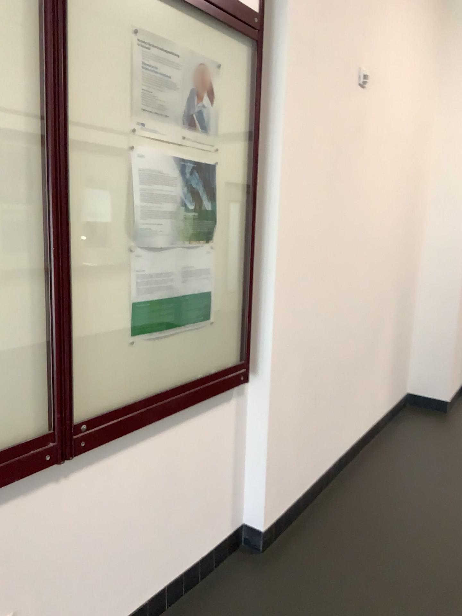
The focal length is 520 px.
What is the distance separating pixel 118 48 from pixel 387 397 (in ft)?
10.4

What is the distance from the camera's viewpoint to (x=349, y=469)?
10.1 ft

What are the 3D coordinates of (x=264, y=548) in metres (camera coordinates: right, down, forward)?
(0.15, 1.09, 2.33)

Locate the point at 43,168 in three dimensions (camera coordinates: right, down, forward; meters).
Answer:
(-0.47, -0.34, 1.28)

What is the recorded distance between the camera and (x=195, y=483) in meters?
2.04

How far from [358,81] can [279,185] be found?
0.97m

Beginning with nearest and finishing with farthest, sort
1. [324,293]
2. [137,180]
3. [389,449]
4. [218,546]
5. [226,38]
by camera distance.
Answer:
[137,180] < [226,38] < [218,546] < [324,293] < [389,449]

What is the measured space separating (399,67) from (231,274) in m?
2.03

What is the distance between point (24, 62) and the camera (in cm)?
122

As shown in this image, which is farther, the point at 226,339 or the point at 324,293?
the point at 324,293

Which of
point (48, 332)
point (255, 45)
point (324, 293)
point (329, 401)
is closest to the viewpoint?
point (48, 332)

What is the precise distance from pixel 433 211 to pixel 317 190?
6.55 feet

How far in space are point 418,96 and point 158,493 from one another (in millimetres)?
3159

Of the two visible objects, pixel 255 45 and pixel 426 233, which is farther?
pixel 426 233

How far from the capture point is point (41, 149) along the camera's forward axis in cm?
127

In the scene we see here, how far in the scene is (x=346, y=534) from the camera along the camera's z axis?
246 centimetres

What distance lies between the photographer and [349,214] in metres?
2.77

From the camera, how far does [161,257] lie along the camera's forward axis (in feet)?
5.52

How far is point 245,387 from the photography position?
2238 millimetres

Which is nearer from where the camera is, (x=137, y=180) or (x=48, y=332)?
(x=48, y=332)

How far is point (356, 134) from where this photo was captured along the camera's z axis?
107 inches

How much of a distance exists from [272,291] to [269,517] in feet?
3.51

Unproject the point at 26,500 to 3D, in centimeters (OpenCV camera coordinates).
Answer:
(-56, 52, 140)
